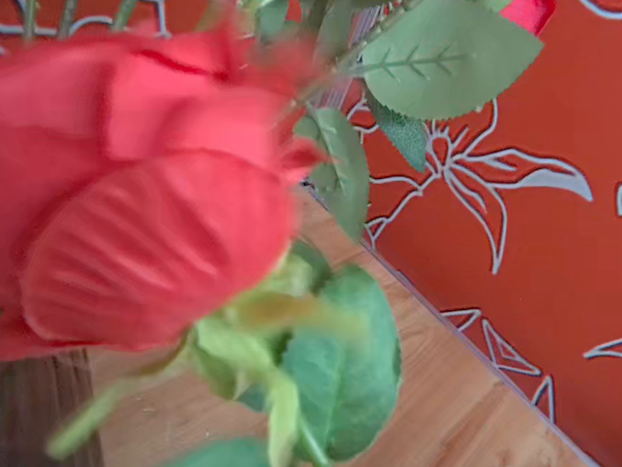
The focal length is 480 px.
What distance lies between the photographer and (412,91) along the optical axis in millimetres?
201

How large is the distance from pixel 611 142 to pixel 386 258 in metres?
0.378

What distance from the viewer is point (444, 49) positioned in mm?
191

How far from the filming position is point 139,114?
89 mm

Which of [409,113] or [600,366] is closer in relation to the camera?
[409,113]

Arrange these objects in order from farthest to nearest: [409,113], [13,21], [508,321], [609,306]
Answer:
[508,321]
[609,306]
[13,21]
[409,113]

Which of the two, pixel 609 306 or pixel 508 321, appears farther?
pixel 508 321

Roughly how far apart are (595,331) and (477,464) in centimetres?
23.9

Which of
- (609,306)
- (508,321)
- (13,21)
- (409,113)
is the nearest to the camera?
(409,113)

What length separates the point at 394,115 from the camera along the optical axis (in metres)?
0.223

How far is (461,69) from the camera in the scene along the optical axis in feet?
0.620

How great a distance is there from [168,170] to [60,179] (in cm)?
1.8

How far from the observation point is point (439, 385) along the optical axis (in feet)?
1.767

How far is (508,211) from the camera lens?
2.002 ft

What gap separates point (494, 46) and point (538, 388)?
583mm

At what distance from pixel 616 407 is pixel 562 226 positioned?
0.792 ft

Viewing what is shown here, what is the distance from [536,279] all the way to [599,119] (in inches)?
8.14

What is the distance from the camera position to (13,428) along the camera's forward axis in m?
0.263

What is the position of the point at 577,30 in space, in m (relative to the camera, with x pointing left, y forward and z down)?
(-0.306, 0.510, -0.220)

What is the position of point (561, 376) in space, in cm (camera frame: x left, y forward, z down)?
(-34.9, 59.9, 18.6)

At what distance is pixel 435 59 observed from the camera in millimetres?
194

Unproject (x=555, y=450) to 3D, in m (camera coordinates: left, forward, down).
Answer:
(-0.295, 0.515, 0.246)
